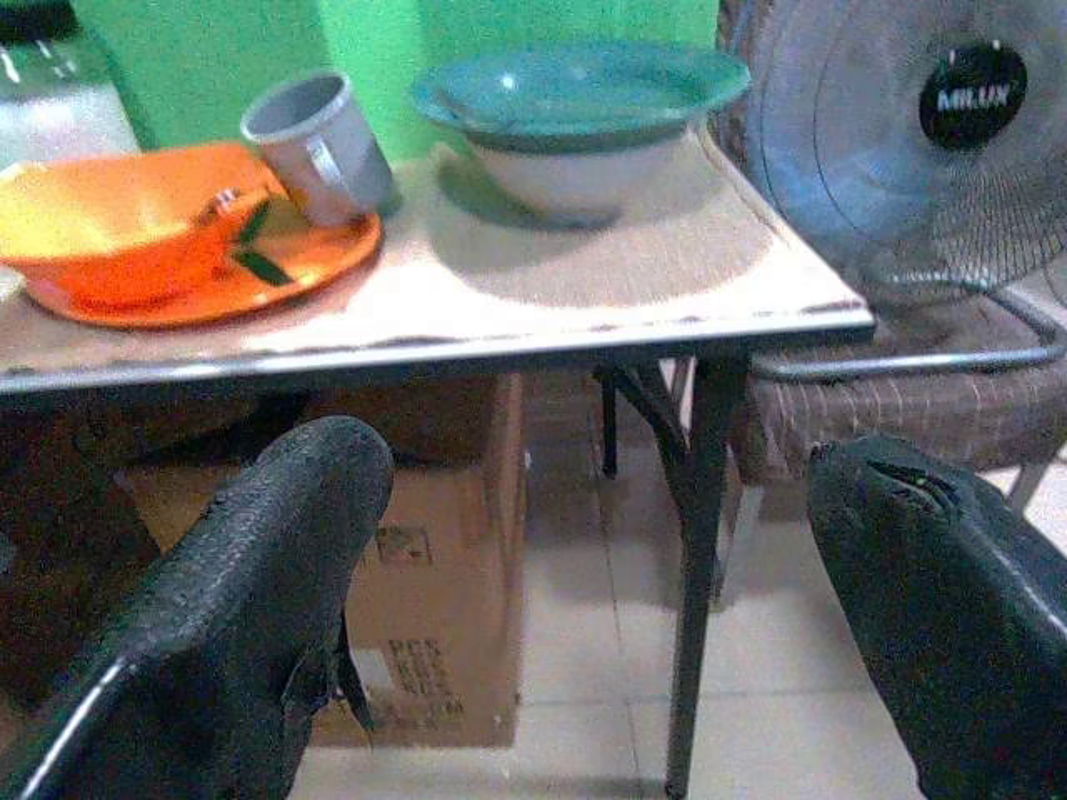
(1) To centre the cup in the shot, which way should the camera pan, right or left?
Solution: left
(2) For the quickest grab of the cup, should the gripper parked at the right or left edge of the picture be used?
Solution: left
